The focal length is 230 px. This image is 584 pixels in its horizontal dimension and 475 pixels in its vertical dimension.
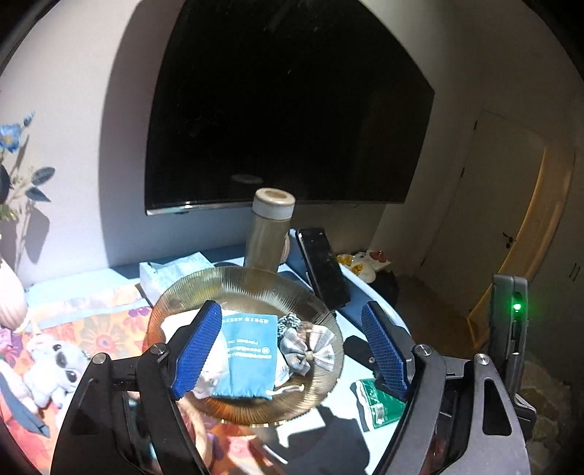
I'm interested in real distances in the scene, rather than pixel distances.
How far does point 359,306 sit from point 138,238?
0.47m

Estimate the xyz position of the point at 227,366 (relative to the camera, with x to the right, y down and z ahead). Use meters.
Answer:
(-0.076, 0.150, 0.238)

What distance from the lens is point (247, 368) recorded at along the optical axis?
0.24 m

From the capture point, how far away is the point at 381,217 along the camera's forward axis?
1.09 m

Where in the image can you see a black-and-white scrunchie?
[288, 322]

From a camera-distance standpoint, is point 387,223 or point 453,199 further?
point 453,199

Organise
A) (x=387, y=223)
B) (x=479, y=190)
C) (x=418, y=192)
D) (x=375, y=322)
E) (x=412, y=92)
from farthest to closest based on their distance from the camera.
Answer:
1. (x=479, y=190)
2. (x=418, y=192)
3. (x=387, y=223)
4. (x=412, y=92)
5. (x=375, y=322)

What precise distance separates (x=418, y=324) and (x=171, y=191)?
1989 millimetres

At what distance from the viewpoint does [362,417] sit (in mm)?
248

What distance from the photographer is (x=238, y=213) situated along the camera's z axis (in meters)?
0.54

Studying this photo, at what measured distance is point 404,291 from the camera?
2.00 meters

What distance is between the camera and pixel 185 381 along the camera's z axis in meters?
0.07

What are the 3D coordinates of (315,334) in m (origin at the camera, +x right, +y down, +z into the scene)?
(0.036, 0.127, 0.298)

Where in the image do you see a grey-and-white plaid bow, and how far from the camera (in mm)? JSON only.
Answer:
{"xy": [308, 347], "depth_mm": 287}

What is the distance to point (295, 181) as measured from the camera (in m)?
0.45

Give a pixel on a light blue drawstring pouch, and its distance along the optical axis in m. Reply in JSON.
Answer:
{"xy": [248, 354], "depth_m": 0.257}

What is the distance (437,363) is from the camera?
6.0 cm

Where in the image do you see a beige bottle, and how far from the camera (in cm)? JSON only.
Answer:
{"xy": [268, 230], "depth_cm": 37.1}

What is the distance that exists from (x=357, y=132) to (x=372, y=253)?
771 millimetres

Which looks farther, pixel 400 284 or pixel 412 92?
pixel 400 284

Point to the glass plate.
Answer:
(252, 281)

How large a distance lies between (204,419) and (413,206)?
5.140ft
